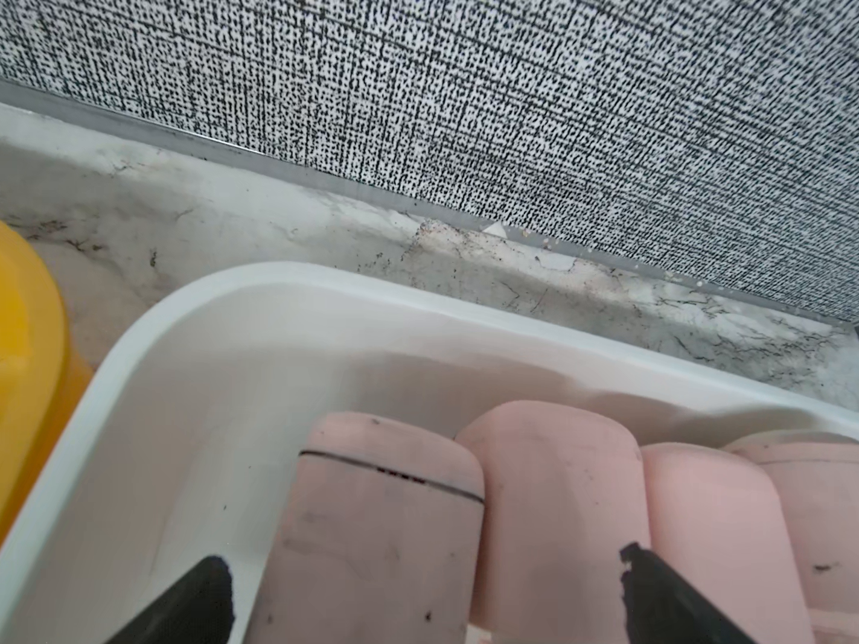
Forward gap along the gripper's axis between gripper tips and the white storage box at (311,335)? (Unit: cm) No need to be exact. 7
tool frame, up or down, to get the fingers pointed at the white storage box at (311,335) up
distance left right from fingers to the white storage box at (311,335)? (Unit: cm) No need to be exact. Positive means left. 4
